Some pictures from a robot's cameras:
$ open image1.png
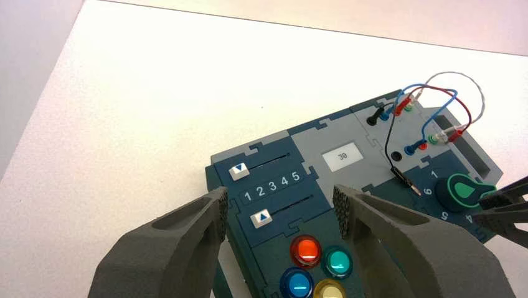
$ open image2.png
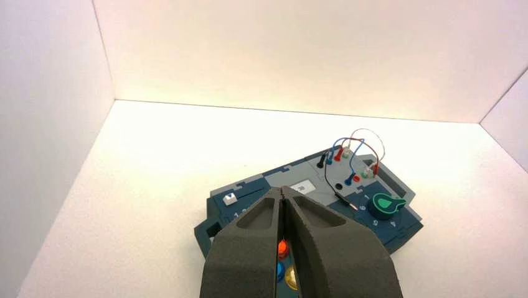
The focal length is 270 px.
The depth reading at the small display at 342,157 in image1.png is 0.32 m.
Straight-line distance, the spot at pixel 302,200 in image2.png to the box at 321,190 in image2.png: 0.38 m.
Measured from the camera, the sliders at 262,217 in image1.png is 0.27 m away.
